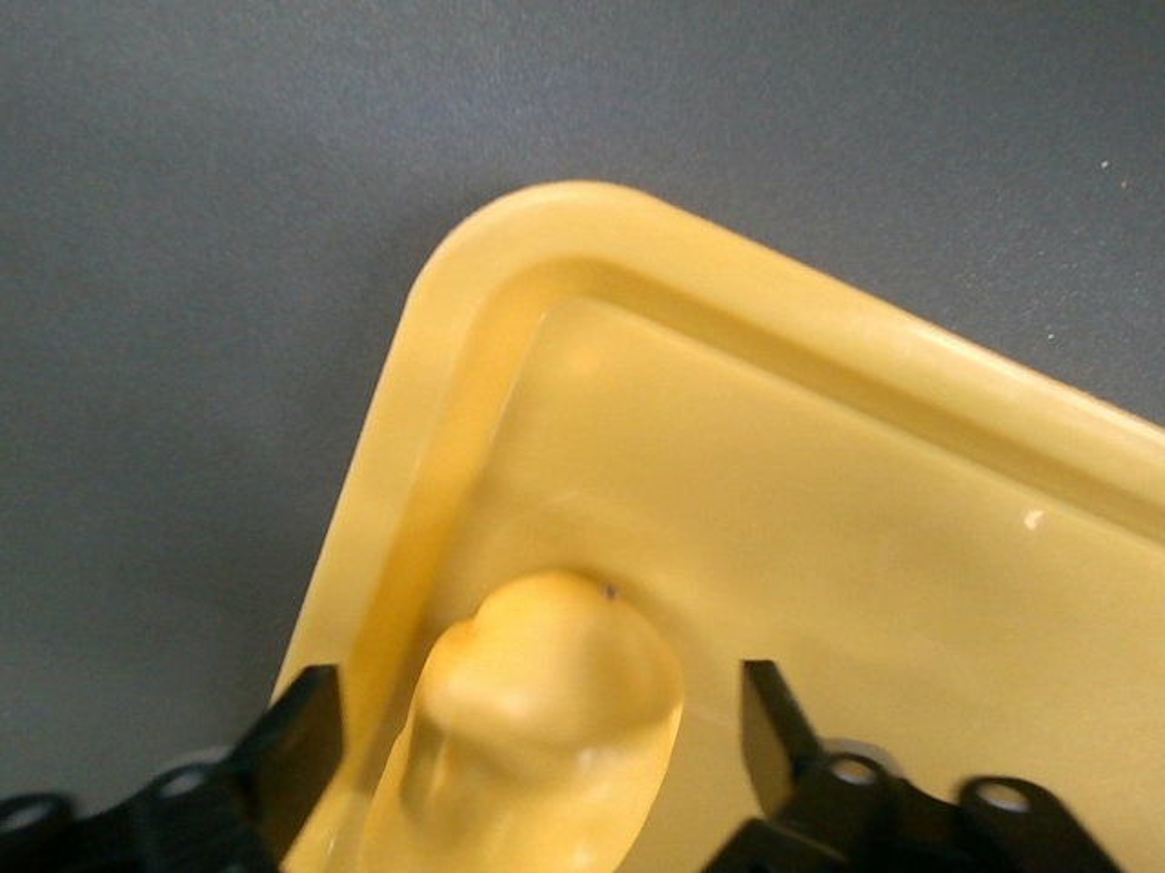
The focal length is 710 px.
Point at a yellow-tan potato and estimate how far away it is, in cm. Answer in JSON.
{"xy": [545, 681], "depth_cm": 15.2}
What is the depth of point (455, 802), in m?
0.157
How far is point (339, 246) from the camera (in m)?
0.165
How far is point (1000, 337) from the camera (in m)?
0.165
